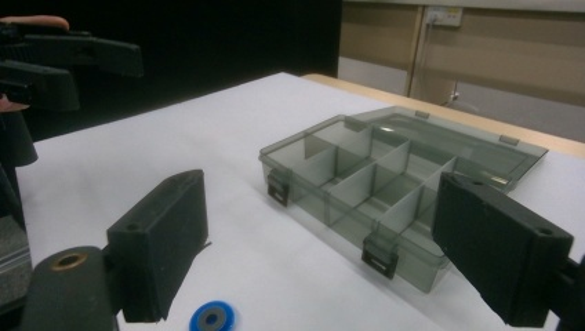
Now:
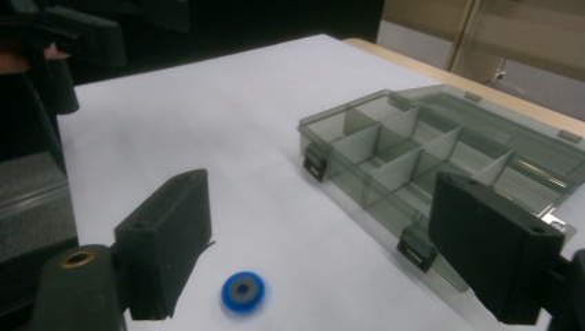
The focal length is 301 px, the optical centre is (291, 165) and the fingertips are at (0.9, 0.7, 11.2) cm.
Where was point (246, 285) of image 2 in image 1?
[215, 314]
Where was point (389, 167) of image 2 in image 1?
[346, 184]
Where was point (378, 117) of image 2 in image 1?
[336, 141]
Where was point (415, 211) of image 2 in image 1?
[372, 220]
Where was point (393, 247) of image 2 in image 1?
[358, 259]
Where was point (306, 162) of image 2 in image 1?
[270, 189]
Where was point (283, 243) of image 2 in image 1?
[251, 269]
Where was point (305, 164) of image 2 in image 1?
[269, 191]
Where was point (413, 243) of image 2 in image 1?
[374, 251]
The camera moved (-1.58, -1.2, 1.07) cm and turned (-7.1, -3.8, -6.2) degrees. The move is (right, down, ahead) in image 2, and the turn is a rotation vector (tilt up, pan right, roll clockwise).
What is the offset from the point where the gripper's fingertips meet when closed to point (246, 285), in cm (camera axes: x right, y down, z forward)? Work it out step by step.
In image 1: (215, 314)
Lens distortion: small
Without the rotation = (215, 314) rotated by (7.1, 3.8, 6.2) degrees = (226, 261)
Shift in y = 261 - 285 = -24 px
Pixels from centre = 261 - 165 = 96 px
Depth = (focal length * move down - pixels from centre * move ahead) / shift = (301 * (-1.2) - 96 * 1.07) / (-24) = (-361.2 - 102.72) / (-24) = -463.92 / (-24) = 19.3 cm
Right of the camera = (x - centre x) * depth / focal length = (246 - 291) * 19.3 / 301 = -2.9 cm
Down from the camera = (y - centre y) * depth / focal length = (285 - 165) * 19.3 / 301 = 7.7 cm
Offset = (right, down, depth) - fingertips = (-2.9, 7.7, 19.3) - (0.9, 0.7, 11.2) = (-3.8, 7.0, 8.1) cm
Between the fingers? no
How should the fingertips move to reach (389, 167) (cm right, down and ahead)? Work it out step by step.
In image 1: (346, 184)
Lens distortion: small
Without the rotation = (346, 184) rotated by (7.1, 3.8, 6.2) degrees = (366, 154)
Shift in x = 366 - 389 = -23 px
Pixels from centre = 366 - 291 = 75 px
Depth = (focal length * move right - pixels from centre * move ahead) / shift = (301 * (-1.58) - 75 * 1.07) / (-23) = (-475.58 - 80.25) / (-23) = -555.83 / (-23) = 24.2 cm
Right of the camera = (x - centre x) * depth / focal length = (389 - 291) * 24.2 / 301 = 7.9 cm
Down from the camera = (y - centre y) * depth / focal length = (167 - 165) * 24.2 / 301 = 0.2 cm
Offset = (right, down, depth) - fingertips = (7.9, 0.2, 24.2) - (0.9, 0.7, 11.2) = (7.0, -0.5, 13.0) cm
Between the fingers? no
